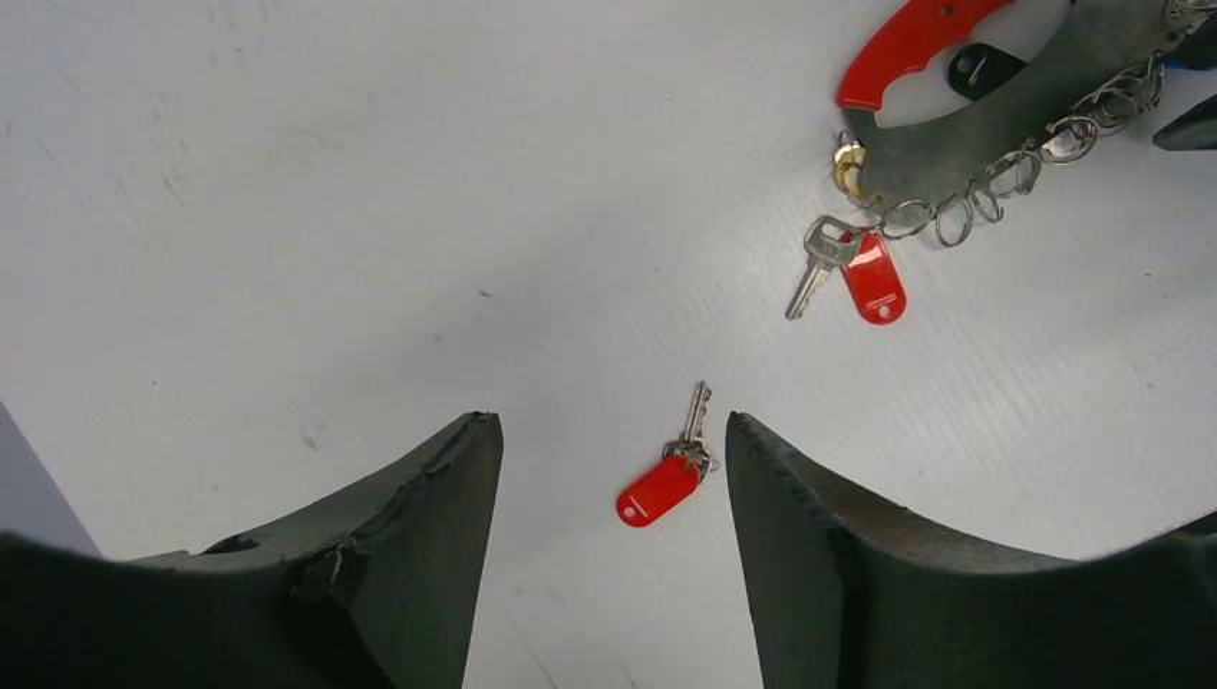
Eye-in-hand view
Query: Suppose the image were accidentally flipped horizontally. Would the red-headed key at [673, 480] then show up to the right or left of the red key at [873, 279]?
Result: right
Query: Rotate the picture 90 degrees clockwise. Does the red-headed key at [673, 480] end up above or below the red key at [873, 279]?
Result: above
